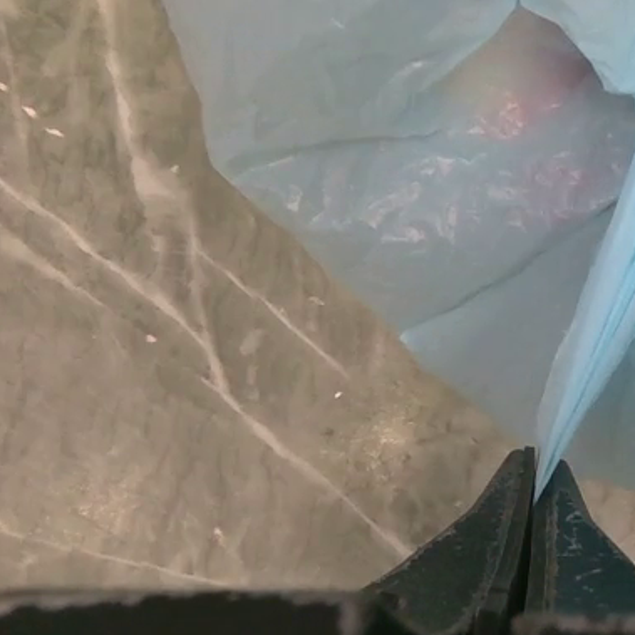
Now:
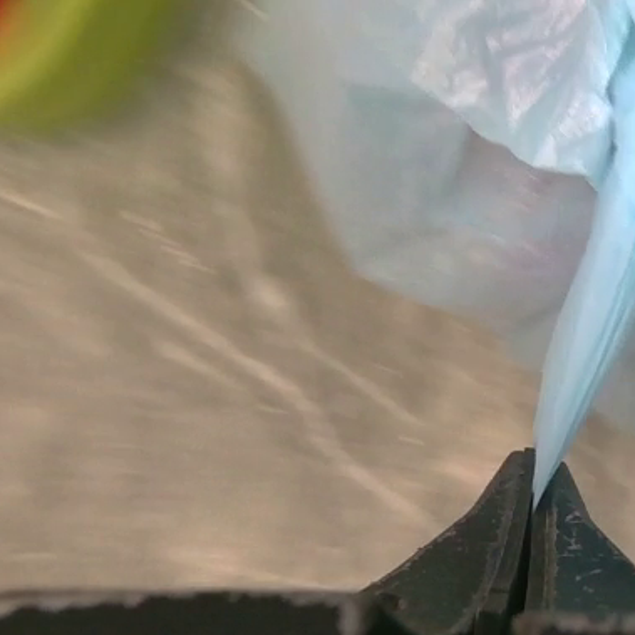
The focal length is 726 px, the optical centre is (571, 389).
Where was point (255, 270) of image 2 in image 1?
[135, 150]
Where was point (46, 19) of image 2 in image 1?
out of view
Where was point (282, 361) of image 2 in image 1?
[167, 275]
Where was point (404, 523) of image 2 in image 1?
[311, 498]
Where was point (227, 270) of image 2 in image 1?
[98, 145]
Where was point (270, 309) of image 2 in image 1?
[156, 204]
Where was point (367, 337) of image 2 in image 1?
[288, 255]
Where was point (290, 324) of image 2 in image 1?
[183, 227]
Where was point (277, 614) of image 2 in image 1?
on the gripper
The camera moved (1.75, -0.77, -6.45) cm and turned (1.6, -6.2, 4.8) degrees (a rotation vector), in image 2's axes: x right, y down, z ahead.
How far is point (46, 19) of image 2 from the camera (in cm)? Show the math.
Same point in image 1: out of view, so can't triangulate
Estimated depth ≈ 22.1 cm
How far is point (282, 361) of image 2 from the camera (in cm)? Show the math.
Same point in image 1: (167, 275)
Lens distortion: small
Corrected for the turn = (167, 275) rotated by (-1.6, 6.2, -4.8) degrees = (259, 330)
Disparity in y = 330 − 361 = -31 px
Pixels from centre = 330 − 389 = -59 px
Depth = (focal length × move down − pixels from centre × move ahead) / disparity = (726 × (-0.77) − (-59) × (-6.45)) / (-31) = (-559.02 − 380.55) / (-31) = -939.57 / (-31) = 30.3 cm
